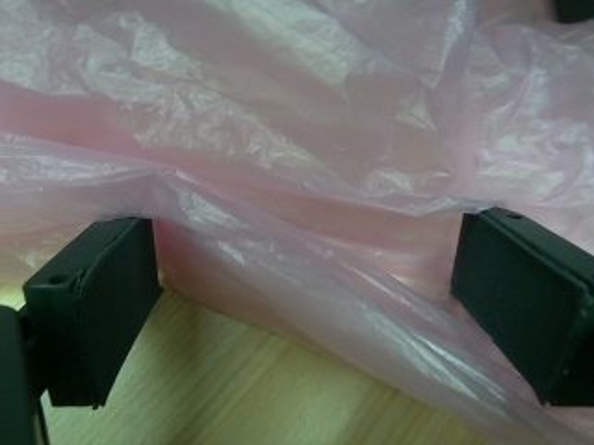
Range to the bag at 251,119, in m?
approx. 0.108 m
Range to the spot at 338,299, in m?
approx. 0.085 m
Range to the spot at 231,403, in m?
approx. 0.097 m
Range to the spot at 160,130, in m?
approx. 0.103 m
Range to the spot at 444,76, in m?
approx. 0.120 m
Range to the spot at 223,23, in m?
approx. 0.121 m
